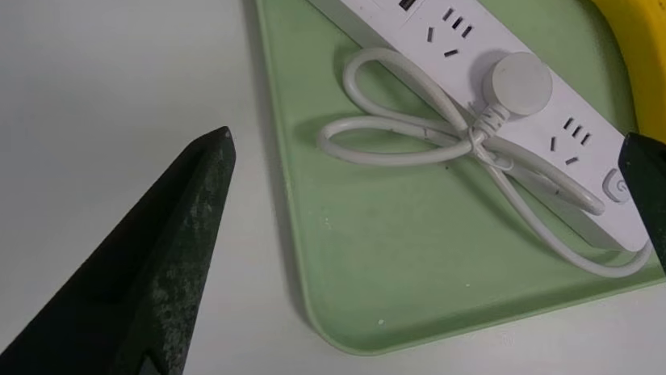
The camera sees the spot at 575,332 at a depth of 0.29 metres.
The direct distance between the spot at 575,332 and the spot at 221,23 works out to 0.26 metres.
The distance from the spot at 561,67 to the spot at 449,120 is 0.10 metres.
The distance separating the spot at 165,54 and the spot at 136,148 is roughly 0.05 metres.
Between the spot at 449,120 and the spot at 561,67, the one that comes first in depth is the spot at 449,120.
